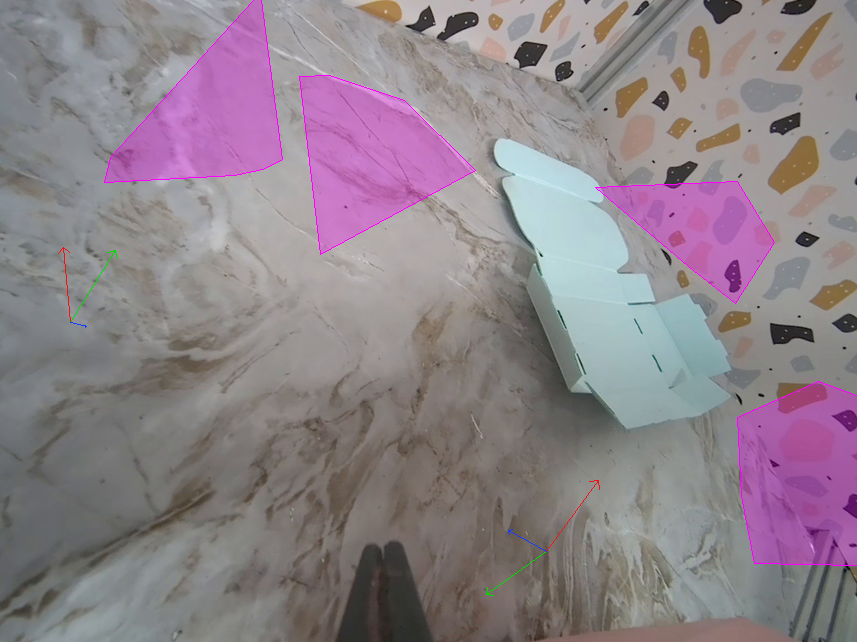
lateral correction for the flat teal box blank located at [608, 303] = Right
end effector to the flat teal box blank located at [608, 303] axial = 0.343 m
